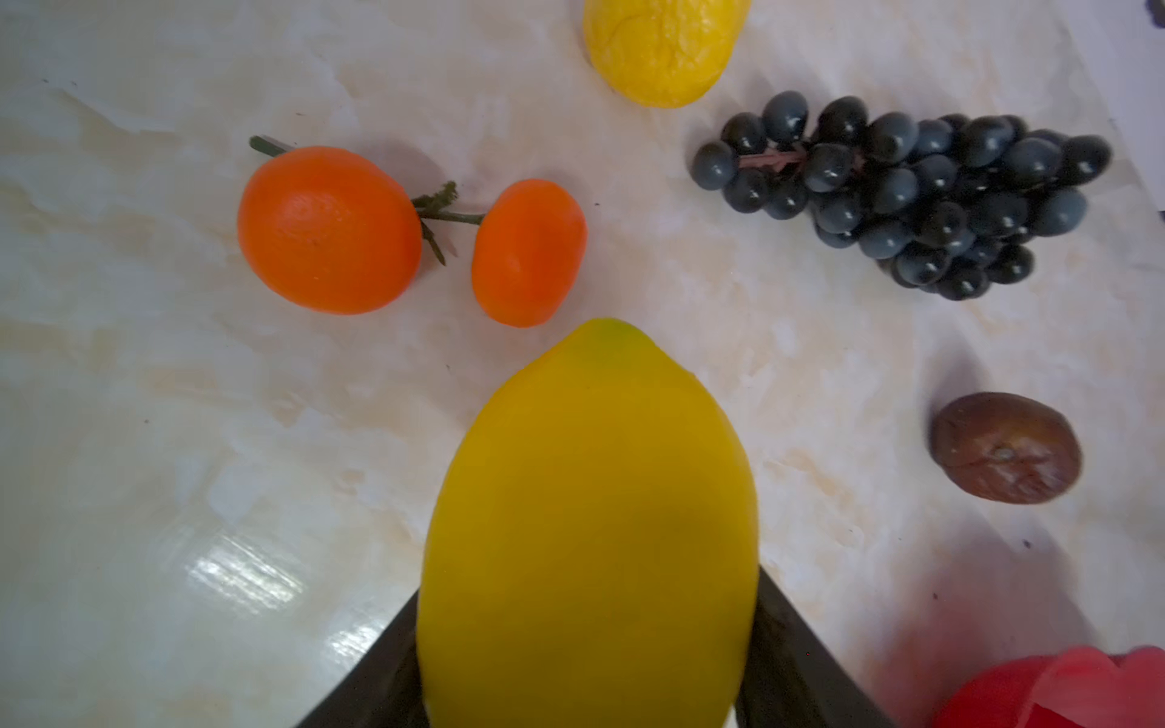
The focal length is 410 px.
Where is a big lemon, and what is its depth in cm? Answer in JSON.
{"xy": [657, 43], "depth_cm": 13.1}
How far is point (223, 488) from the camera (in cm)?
12.0
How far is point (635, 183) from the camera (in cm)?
16.6
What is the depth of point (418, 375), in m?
0.138
